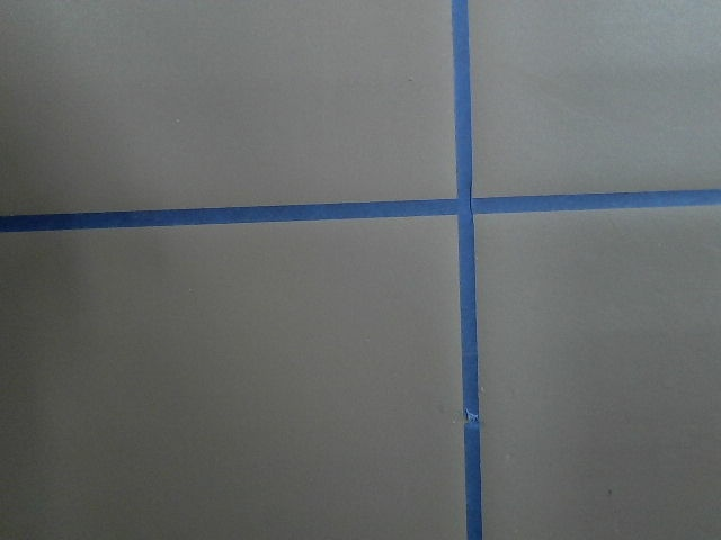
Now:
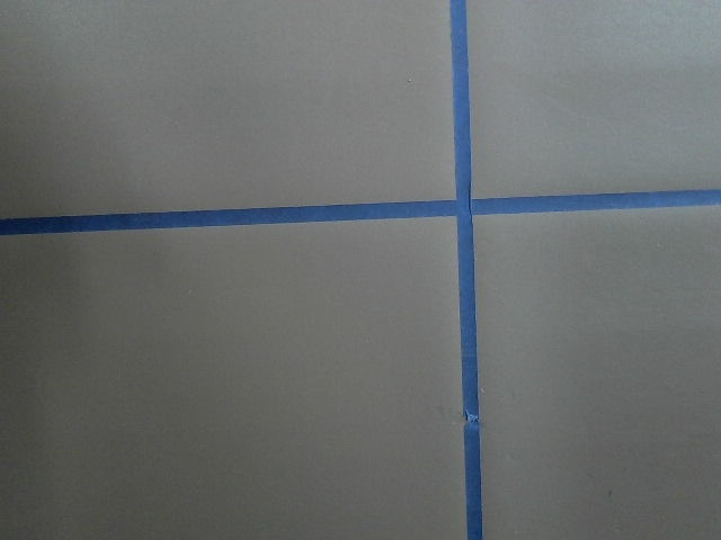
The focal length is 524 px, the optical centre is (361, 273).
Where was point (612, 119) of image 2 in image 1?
[613, 119]
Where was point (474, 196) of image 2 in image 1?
[475, 195]
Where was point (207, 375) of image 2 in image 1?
[207, 373]
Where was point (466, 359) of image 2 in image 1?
[467, 358]
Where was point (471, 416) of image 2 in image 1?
[471, 415]
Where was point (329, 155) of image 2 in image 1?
[330, 154]
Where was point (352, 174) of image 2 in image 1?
[353, 173]
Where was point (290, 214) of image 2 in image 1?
[290, 212]
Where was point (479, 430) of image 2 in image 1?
[479, 429]
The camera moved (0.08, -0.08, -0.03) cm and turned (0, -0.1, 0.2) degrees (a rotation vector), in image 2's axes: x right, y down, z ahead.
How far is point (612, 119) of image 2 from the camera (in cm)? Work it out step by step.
Match in image 1: (613, 119)
Lens distortion: small
With the camera's turn undone = (613, 119) rotated by (0, 0.1, -0.2) degrees = (614, 118)
Shift in x = 614 − 612 = 2 px, too small to triangulate
Depth ≈ 32.4 cm
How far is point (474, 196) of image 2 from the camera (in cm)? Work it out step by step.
Match in image 1: (475, 195)
Lens distortion: small
With the camera's turn undone = (475, 195) rotated by (0, 0.1, -0.2) degrees = (476, 195)
Shift in x = 476 − 474 = 2 px, too small to triangulate
Depth ≈ 32.6 cm
